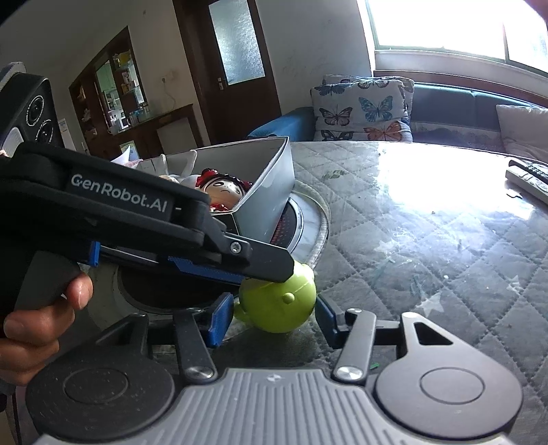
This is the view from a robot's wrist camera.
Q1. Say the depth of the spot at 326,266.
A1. 21.3 cm

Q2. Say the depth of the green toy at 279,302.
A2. 12.7 cm

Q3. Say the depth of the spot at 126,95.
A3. 262.2 cm

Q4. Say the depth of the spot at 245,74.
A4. 216.3 cm

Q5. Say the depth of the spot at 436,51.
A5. 147.8 cm

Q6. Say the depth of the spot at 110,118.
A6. 326.4 cm

